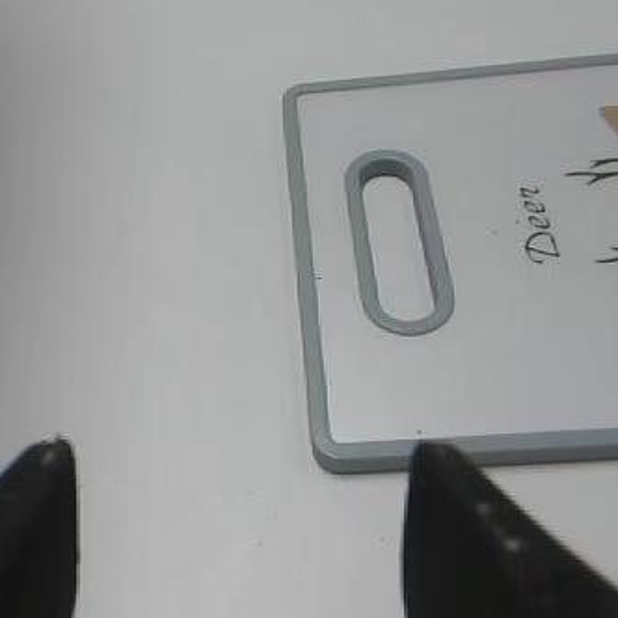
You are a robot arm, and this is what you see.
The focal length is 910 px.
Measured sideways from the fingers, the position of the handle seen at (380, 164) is 0.073 metres to the right.
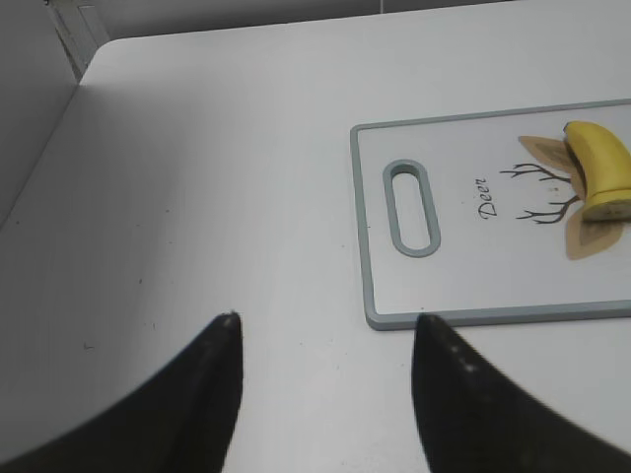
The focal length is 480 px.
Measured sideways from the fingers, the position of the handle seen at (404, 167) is 0.076 metres to the right.
